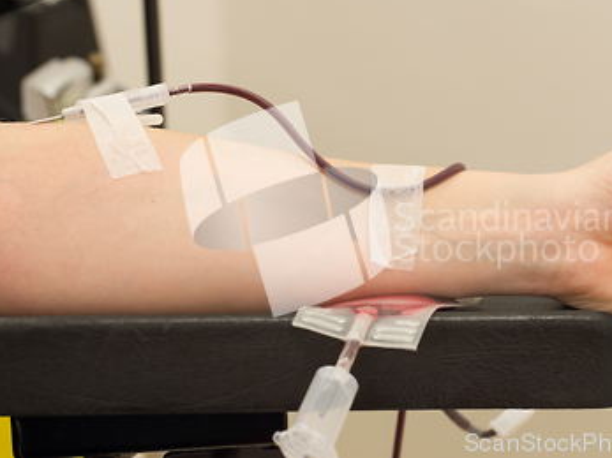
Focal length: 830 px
Question: Would the white medical tape at pixel (395,215) go between two walls 1 cm apart? Return a boolean.
Answer: False

Question: wondering how long the tube connector at pixel (133,97) is
In cm, please. Round it.
Answer: 5

